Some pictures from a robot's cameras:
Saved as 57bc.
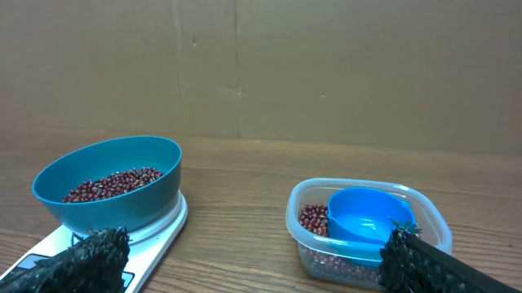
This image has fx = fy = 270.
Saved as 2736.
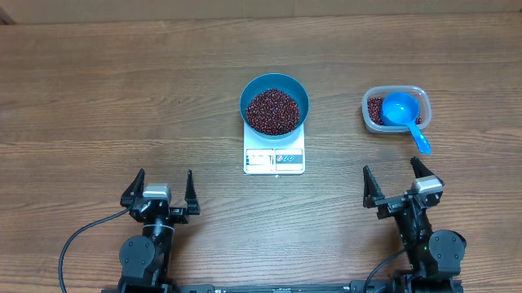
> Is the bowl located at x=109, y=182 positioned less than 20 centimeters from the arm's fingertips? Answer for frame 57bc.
No.
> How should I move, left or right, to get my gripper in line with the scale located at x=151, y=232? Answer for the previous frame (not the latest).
Left.
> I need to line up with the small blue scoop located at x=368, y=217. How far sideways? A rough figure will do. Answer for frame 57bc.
Right: 13 centimeters.
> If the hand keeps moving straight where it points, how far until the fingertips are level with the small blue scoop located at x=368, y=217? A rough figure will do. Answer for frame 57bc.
18 centimeters.
